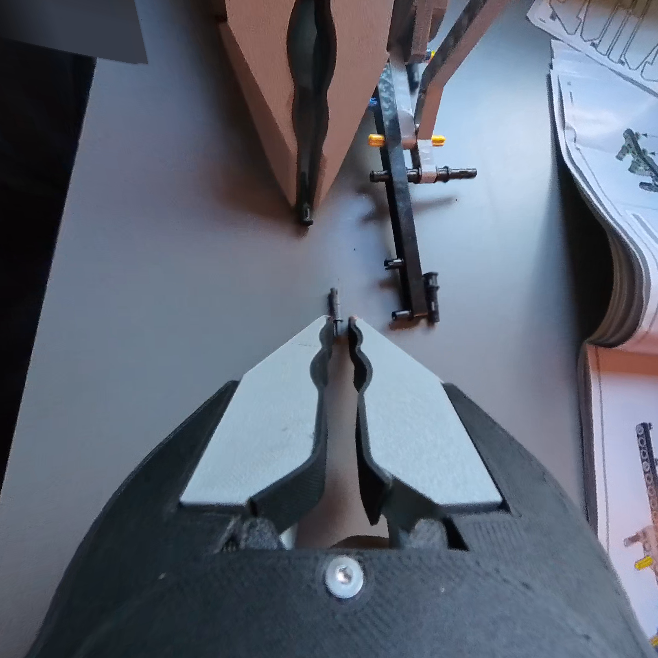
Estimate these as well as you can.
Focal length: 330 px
Q: How much farther from the camera is point (112,108) than point (327,335)? Measure in millimetres.
A: 47 mm
Q: How far away does point (439,343) sit from the point where this was shot? Measure in millimetres.
A: 157 mm
Q: What's the z-distance of point (138,474) from the camera? Measure in millimetres.
A: 69 mm
Q: From this vantage point, how far off is the thin black pin at pixel (334,305)? Measure in millimetres.
A: 155 mm
Q: At what distance from the camera does point (641,250) appear? Measure in millimetres.
A: 138 mm
